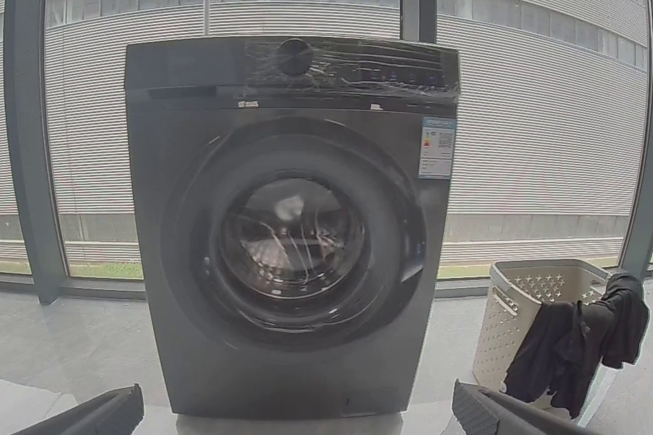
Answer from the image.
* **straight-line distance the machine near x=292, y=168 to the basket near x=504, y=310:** 63.2 centimetres
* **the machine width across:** 57.7 centimetres
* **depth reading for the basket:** 71.6 centimetres
